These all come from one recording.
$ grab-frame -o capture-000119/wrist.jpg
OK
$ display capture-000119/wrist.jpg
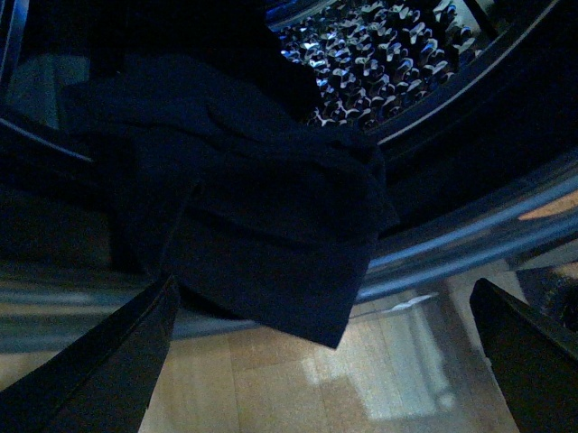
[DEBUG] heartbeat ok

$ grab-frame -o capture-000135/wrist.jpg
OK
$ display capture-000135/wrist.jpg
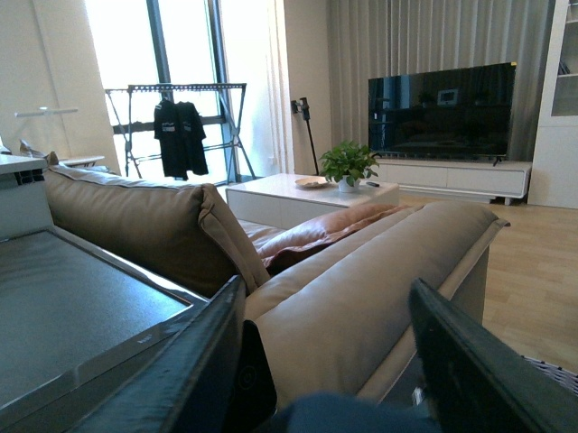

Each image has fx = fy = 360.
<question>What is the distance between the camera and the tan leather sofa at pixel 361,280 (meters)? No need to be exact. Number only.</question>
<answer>0.65</answer>
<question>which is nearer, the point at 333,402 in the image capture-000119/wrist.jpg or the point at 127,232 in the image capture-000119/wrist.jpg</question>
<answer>point at 127,232 in the image capture-000119/wrist.jpg</answer>
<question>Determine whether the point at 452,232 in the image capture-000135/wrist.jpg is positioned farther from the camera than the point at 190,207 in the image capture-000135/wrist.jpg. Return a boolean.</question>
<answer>True</answer>
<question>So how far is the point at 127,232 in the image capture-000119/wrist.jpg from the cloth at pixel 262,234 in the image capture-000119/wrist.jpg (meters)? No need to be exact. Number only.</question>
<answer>0.08</answer>
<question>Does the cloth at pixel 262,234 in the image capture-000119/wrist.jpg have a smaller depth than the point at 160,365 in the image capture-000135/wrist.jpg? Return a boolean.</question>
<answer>False</answer>
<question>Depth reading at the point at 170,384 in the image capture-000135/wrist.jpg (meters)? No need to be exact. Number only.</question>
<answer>0.06</answer>
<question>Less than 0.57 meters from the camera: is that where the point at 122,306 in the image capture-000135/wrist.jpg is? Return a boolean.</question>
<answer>True</answer>
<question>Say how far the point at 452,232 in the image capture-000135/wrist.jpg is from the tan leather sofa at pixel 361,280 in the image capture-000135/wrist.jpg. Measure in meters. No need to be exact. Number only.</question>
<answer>0.41</answer>
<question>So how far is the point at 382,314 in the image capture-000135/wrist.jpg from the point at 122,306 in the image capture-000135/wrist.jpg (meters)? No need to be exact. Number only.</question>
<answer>0.40</answer>
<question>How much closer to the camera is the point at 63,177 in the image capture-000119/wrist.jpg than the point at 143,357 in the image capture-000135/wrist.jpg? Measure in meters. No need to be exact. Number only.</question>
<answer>0.06</answer>
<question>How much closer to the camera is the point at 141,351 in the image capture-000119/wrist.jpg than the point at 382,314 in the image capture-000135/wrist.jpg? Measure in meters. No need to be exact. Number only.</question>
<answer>0.51</answer>
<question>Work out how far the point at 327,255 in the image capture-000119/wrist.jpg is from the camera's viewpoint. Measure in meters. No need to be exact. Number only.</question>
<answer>0.23</answer>
